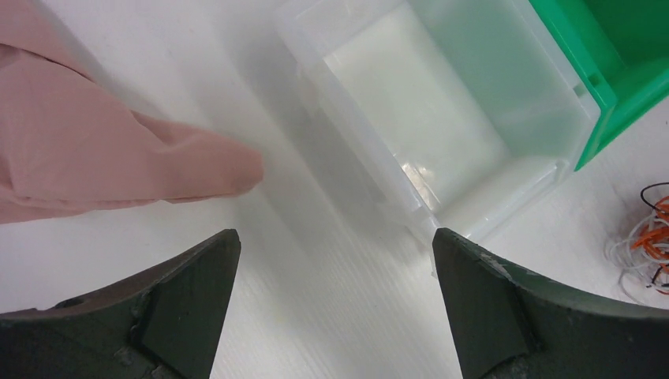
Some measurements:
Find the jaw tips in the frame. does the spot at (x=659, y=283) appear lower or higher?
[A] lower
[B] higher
A
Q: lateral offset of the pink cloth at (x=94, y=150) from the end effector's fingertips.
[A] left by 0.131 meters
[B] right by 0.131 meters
A
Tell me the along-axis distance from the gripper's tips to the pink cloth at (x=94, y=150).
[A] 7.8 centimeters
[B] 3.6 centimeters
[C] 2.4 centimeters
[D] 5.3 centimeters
D
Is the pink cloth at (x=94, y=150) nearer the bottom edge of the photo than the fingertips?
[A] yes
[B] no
B
